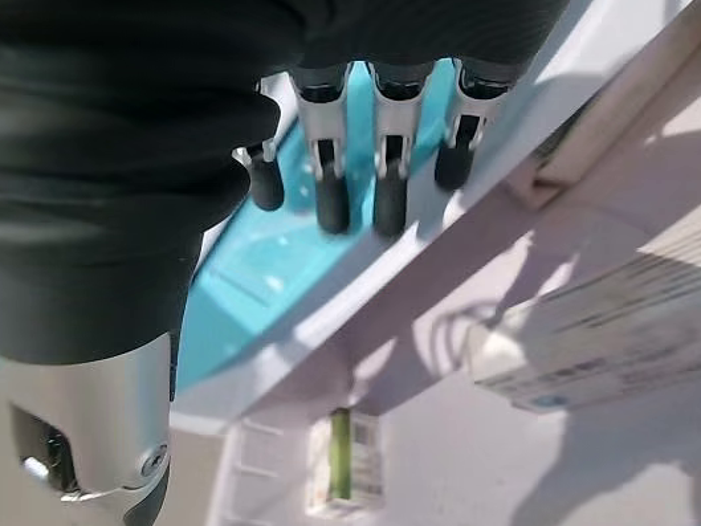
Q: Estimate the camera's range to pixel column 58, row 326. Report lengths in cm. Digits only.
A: 5.4
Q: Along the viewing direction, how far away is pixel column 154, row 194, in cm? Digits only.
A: 5.1
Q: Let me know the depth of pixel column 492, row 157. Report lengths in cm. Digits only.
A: 14.2
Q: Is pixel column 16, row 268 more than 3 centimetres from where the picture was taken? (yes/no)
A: Yes.
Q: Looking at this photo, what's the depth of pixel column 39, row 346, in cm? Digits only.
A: 5.5
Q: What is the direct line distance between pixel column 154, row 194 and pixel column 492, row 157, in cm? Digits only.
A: 12.2
